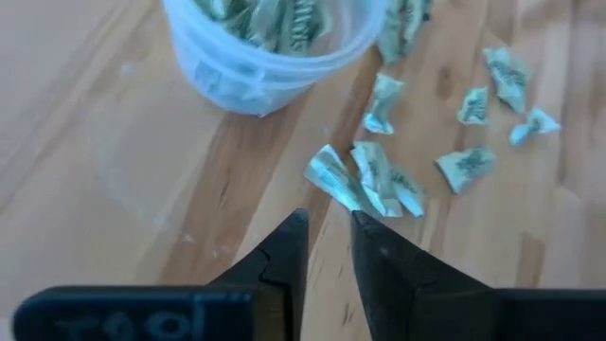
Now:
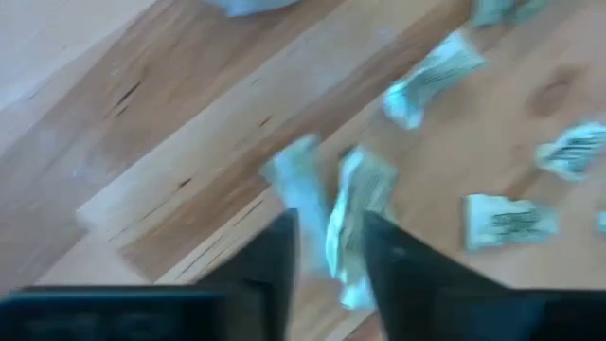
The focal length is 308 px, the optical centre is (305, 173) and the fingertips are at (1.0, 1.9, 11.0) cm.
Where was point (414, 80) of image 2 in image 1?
[376, 108]
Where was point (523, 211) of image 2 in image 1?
[469, 154]
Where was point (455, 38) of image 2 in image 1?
[382, 76]
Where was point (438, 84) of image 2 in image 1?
[388, 105]
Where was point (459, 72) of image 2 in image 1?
[394, 94]
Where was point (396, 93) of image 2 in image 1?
[369, 119]
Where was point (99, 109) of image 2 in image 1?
[211, 207]
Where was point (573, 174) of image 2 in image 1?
[483, 121]
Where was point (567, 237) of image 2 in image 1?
[502, 159]
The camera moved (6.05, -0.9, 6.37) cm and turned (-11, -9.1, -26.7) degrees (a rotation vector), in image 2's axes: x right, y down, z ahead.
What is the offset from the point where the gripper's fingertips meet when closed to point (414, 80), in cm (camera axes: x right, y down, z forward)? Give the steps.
Match in image 1: (376, 108)
Lens distortion: small
Corrected for the turn = (376, 108) rotated by (11, 9.1, 26.7) degrees = (473, 96)
Shift in x = 473 - 414 = 59 px
Pixels from centre = 473 - 305 = 168 px
Depth = (focal length * move right - pixels from centre * move ahead) / shift = (308 * 6.05 - 168 * 6.37) / 59 = (1863.4 - 1070.16) / 59 = 793.24 / 59 = 13.4 cm
Right of the camera = (x - centre x) * depth / focal length = (414 - 305) * 13.4 / 308 = 4.7 cm
Down from the camera = (y - centre y) * depth / focal length = (80 - 173) * 13.4 / 308 = -4.0 cm
From the fingertips = (right, down, depth) - fingertips = (4.7, -4.0, 13.4) - (1.0, 1.9, 11.0) = (3.7, -5.9, 2.4) cm
Between the fingers? no
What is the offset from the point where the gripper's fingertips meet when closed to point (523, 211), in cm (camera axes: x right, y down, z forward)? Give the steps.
Match in image 1: (469, 154)
Lens distortion: small
Corrected for the turn = (469, 154) rotated by (11, 9.1, 26.7) degrees = (542, 188)
Shift in y = 188 - 211 = -23 px
Pixels from centre = 188 - 173 = 15 px
Depth = (focal length * move down - pixels from centre * move ahead) / shift = (308 * (-0.9) - 15 * 6.37) / (-23) = (-277.2 - 95.55) / (-23) = -372.75 / (-23) = 16.2 cm
Right of the camera = (x - centre x) * depth / focal length = (523 - 305) * 16.2 / 308 = 11.5 cm
Down from the camera = (y - centre y) * depth / focal length = (211 - 173) * 16.2 / 308 = 2.0 cm
From the fingertips = (right, down, depth) - fingertips = (11.5, 2.0, 16.2) - (1.0, 1.9, 11.0) = (10.5, 0.1, 5.2) cm
Between the fingers? no
